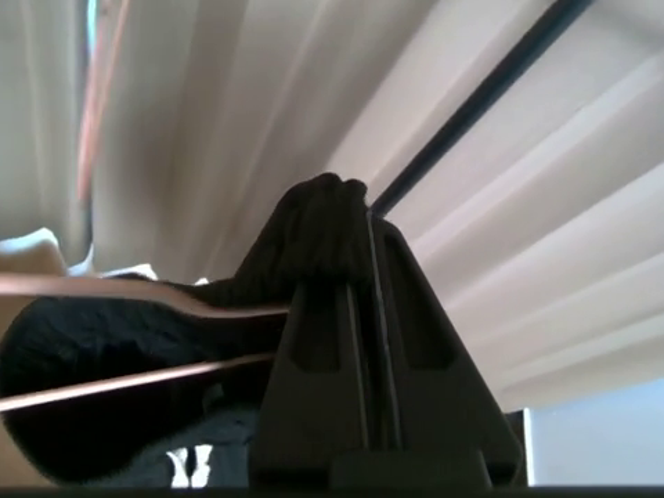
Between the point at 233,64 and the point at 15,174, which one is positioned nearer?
the point at 233,64

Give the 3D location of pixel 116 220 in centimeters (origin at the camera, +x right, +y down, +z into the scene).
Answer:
(-50.0, -6.6, 101.7)

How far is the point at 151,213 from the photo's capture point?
97.9 centimetres

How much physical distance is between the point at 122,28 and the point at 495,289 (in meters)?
0.789

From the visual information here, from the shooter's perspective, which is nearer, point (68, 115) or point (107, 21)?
point (107, 21)

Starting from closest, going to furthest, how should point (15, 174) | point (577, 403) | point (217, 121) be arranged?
point (217, 121), point (15, 174), point (577, 403)

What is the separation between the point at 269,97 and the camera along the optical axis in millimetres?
663

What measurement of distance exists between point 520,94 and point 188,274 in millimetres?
925

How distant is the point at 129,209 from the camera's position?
0.969m

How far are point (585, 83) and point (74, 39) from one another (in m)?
0.675

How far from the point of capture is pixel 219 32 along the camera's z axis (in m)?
0.582

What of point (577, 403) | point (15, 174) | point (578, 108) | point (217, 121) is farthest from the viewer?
point (577, 403)

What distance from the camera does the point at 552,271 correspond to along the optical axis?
31.53 inches

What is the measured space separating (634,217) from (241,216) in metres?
0.691

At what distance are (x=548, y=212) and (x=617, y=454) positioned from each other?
0.778m

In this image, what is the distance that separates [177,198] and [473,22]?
2.114 feet

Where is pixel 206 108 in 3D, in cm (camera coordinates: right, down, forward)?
(-19.8, -22.1, 69.4)

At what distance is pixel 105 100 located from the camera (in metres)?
0.698

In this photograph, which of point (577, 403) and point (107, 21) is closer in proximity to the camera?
point (107, 21)

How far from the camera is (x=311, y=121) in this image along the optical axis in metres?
0.693

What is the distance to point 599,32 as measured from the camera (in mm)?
493

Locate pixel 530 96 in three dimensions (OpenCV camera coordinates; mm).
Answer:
(255, -197, 578)

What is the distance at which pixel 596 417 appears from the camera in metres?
1.178
